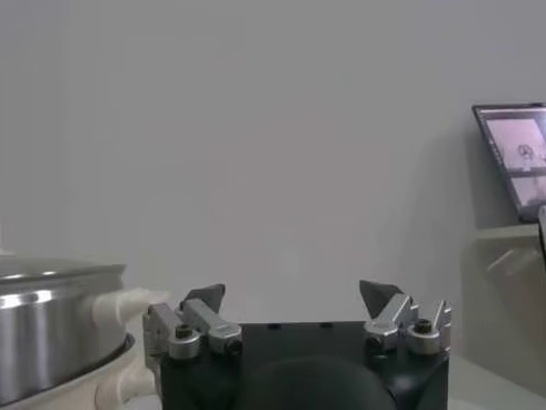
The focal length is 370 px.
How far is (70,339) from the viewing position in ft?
0.821

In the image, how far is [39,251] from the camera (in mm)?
624

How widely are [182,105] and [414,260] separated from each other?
50.1cm

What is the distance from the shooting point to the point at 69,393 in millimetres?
244

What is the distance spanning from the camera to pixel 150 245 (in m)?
0.641

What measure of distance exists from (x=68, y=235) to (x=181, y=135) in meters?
0.259

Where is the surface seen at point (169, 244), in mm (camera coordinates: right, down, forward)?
(-180, 69, 643)

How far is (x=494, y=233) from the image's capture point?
576mm

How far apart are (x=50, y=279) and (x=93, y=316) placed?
1.80 inches

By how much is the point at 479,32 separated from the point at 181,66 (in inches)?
22.93

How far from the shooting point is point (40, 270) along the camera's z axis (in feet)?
0.791

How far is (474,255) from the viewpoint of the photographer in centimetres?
65.9

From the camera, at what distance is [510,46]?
0.716 meters

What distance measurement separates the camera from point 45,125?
649 millimetres

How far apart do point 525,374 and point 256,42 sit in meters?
0.765

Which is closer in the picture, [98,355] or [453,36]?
[98,355]

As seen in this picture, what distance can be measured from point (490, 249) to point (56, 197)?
0.761 meters

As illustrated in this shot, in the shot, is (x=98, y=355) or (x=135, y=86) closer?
(x=98, y=355)

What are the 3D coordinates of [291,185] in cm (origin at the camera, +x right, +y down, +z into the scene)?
(3.4, -3.4, 65.4)

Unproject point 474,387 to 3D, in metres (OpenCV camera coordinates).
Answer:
(0.260, 0.235, 0.457)
